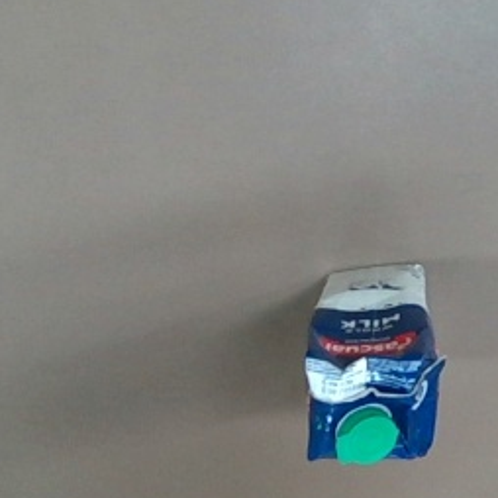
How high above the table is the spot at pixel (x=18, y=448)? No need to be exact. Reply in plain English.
It's 0 cm up.

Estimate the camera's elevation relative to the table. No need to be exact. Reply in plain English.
It's 56 cm up.

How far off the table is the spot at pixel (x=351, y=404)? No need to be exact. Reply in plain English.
Its height is 19 cm.

